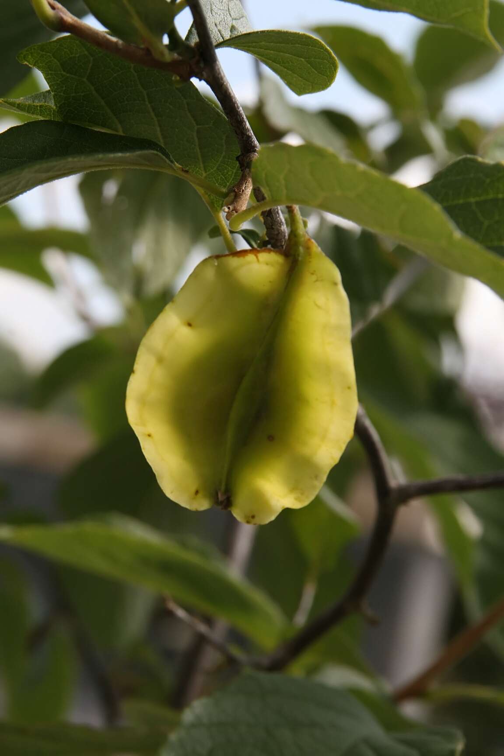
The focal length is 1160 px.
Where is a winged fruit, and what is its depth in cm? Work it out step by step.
Position in the image: (249, 381)
Edges: (210, 505), (296, 213)
Apparent size = √((296 − 210)² + (505 − 213)²) = 304 px
Actual size ≈ 4.0 cm
Distance from the camera = focal length × actual size ÷ apparent size = 1160 × 4.0 ÷ 304 = 15.3 cm
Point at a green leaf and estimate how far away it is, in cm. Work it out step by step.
Position in the image: (138, 106)
Edges: (28, 48), (235, 157)
Apparent size = √((235 − 28)² + (157 − 48)²) = 234 px
Actual size ≈ 3.3 cm
Distance from the camera = focal length × actual size ÷ apparent size = 1160 × 3.3 ÷ 234 = 16.4 cm
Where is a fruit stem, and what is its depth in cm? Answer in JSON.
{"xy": [296, 233], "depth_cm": 14.9}
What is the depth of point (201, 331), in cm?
14.8
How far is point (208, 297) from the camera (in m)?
0.148
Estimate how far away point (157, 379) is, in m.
0.148
